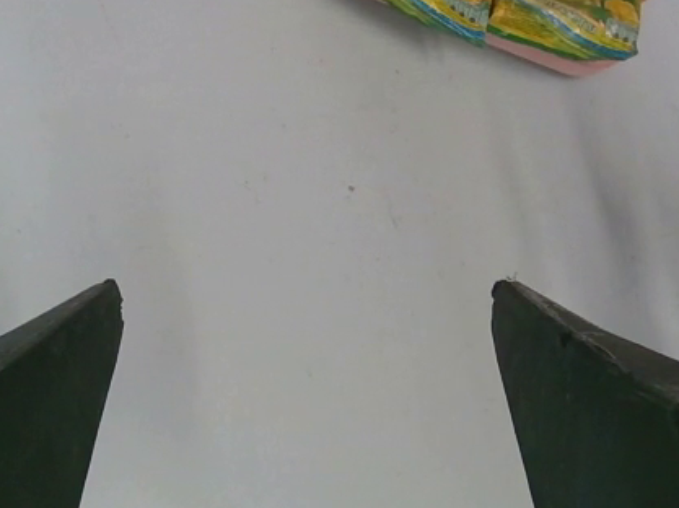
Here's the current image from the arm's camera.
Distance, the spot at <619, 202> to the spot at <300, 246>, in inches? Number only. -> 11.9
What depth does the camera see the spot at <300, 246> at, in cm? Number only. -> 36.8
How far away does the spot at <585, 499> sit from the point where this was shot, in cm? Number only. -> 10.2
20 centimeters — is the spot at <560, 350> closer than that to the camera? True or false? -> true
